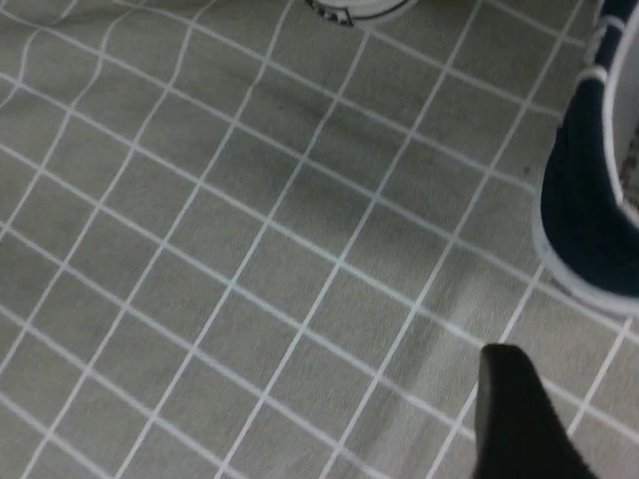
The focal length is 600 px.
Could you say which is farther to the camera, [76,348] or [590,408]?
[76,348]

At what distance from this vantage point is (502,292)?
30.9 cm

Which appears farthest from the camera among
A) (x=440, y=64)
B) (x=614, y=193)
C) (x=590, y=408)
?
(x=440, y=64)

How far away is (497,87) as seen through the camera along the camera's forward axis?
0.328 metres

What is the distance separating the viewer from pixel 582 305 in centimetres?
29.8

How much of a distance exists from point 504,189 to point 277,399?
0.165 m

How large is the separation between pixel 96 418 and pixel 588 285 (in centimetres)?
27.3

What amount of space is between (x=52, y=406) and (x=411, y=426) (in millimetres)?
202

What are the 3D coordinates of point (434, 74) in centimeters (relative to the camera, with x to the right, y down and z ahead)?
(6.4, -9.2, 33.8)

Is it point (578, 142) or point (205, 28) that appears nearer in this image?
point (578, 142)

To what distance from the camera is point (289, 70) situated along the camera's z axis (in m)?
0.358

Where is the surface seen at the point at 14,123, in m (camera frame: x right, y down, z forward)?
(-0.187, -0.071, 0.386)

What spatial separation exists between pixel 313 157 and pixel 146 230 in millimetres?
106

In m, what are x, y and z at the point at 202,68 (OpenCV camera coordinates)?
(-0.069, -0.102, 0.368)

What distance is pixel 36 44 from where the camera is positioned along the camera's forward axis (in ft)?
1.292

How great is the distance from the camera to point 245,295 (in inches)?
13.28

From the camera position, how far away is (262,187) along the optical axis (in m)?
0.348

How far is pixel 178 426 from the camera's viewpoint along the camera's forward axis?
1.088ft

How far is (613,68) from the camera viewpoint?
172 millimetres

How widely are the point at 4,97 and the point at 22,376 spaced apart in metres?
0.172

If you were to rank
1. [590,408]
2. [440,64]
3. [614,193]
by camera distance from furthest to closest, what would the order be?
1. [440,64]
2. [590,408]
3. [614,193]

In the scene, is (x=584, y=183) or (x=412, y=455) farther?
(x=412, y=455)

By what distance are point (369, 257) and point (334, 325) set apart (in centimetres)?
4.2
